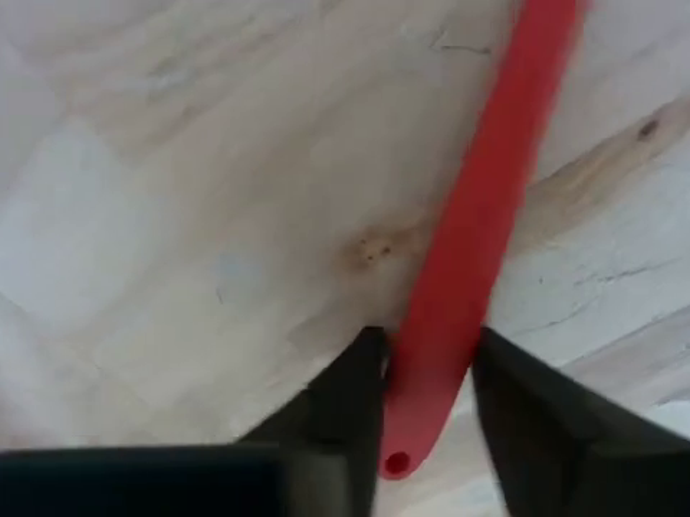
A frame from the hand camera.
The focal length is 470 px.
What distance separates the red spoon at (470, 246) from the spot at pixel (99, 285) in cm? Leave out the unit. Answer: 7.3
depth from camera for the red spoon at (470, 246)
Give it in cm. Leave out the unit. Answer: 7.2
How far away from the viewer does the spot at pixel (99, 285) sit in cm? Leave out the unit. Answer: 9.6
